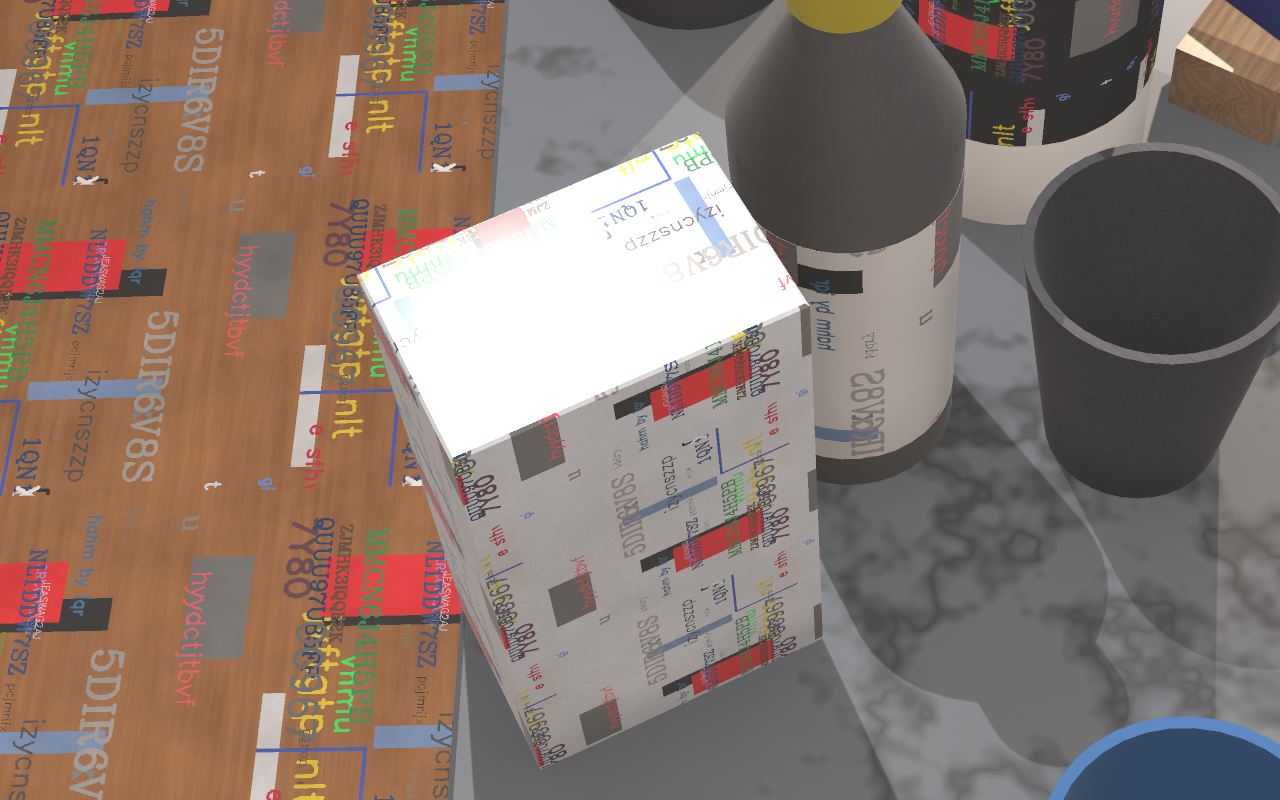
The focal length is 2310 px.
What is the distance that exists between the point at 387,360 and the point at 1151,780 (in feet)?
0.70

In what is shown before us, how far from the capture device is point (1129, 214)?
66.7 cm

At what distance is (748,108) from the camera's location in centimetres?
59.0

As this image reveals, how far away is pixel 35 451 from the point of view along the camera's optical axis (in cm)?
151.3

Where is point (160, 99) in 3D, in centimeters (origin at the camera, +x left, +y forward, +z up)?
(34.8, 167.2, 21.8)

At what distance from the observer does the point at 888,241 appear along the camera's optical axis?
0.60 m

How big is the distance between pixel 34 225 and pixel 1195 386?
1156 mm

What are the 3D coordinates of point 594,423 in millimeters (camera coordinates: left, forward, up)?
(10, 530, -5)

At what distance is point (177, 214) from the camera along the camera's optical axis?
1.61 meters

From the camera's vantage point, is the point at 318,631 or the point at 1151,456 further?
the point at 318,631

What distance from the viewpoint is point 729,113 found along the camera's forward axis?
601 millimetres

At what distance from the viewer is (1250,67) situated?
0.74 m

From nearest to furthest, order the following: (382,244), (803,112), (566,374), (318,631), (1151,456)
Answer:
(566,374)
(803,112)
(1151,456)
(318,631)
(382,244)

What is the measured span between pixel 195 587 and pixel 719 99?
760 millimetres

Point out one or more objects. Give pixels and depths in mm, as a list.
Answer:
- cup (1150,289): 690 mm

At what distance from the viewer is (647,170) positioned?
0.56 m

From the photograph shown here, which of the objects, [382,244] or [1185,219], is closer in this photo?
[1185,219]

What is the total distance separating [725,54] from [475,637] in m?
0.23
